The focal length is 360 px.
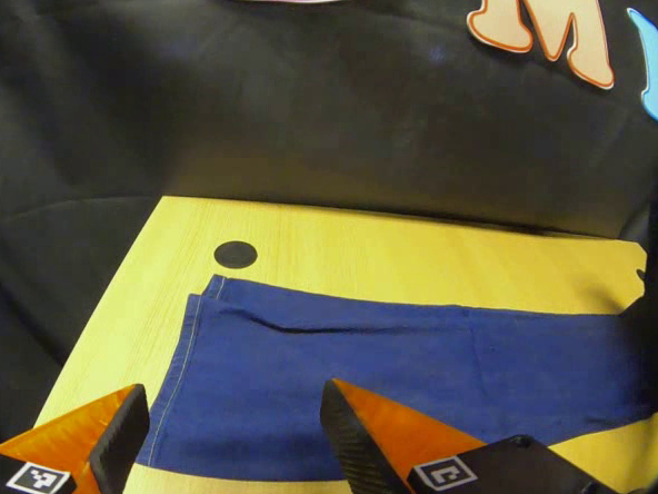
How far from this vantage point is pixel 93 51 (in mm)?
303

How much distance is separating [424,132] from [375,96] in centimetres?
9.6

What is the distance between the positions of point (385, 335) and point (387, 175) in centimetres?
27.3

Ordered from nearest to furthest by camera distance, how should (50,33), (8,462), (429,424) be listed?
(8,462) → (429,424) → (50,33)

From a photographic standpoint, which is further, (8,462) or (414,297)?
(414,297)

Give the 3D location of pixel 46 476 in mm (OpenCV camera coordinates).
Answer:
(-62, 66, 48)

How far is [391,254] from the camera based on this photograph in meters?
0.500

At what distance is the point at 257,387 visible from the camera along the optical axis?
29.0cm

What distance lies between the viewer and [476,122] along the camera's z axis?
18.31 inches

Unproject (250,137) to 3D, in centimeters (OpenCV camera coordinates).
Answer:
(-10.0, -16.8, 45.0)

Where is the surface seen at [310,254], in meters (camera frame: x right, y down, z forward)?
(-0.024, 0.011, 0.467)

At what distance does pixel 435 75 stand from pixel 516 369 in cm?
41.5

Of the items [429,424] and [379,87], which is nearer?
[429,424]

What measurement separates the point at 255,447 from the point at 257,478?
3.1 centimetres

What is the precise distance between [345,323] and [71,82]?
47.9cm

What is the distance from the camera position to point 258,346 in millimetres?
330

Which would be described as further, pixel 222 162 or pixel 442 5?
pixel 222 162

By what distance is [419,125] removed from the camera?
46.6 centimetres

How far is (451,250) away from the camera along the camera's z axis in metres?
0.535

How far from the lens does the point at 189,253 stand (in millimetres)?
428

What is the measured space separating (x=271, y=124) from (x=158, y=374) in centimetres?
36.7

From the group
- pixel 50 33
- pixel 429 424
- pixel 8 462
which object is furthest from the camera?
pixel 50 33

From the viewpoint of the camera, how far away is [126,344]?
0.985ft
